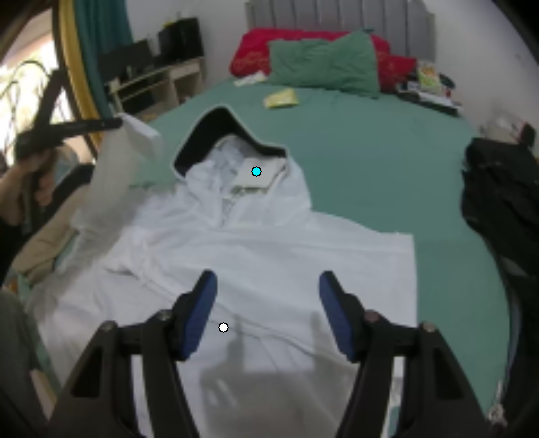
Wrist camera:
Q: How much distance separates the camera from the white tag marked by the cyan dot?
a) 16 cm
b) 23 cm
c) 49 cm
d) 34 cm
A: d)
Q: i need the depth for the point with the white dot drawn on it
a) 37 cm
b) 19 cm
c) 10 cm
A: b)
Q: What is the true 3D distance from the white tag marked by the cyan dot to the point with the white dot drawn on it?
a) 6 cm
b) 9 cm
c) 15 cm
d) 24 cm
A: d)
